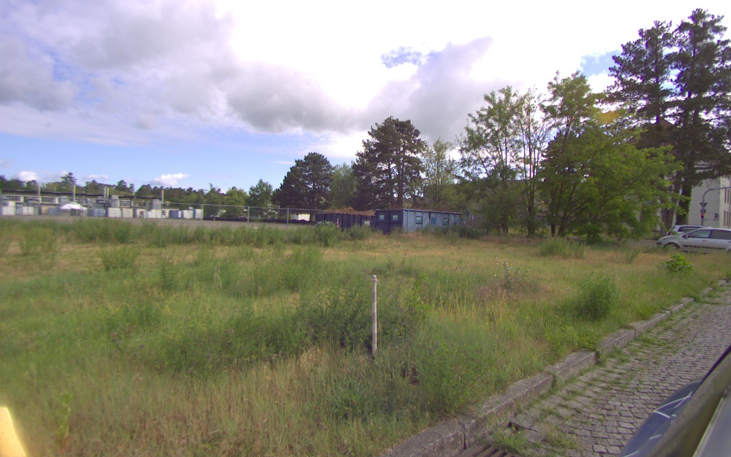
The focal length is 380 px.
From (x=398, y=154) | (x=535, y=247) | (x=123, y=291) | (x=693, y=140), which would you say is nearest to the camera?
(x=123, y=291)

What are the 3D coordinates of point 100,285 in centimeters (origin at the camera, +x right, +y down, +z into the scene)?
(-458, 94, 654)

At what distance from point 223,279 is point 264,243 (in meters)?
7.88

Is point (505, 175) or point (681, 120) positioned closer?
point (505, 175)

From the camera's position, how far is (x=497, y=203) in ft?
73.8

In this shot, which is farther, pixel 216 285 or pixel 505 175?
pixel 505 175

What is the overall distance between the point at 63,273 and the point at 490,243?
18.3 meters

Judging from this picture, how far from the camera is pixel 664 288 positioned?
824 centimetres

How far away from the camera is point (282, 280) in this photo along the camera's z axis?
23.0 ft

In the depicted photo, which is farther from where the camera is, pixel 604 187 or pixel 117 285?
pixel 604 187

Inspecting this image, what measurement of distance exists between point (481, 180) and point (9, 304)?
918 inches

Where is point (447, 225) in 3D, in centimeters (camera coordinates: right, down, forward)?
(522, -20, 2425)

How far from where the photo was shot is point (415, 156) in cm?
6821

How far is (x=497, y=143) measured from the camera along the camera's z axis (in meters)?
24.4

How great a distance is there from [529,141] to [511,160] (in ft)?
12.4

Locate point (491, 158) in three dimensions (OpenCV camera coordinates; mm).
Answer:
(9179, -4943, 27850)

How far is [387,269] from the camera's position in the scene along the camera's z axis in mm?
10378

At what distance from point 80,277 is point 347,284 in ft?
16.3

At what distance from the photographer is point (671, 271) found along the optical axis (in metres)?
9.65

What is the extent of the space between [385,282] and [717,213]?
69339mm

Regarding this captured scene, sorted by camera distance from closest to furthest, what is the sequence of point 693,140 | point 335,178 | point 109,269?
point 109,269 < point 693,140 < point 335,178

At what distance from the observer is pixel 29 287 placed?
6.21 meters

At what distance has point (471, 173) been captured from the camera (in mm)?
27670
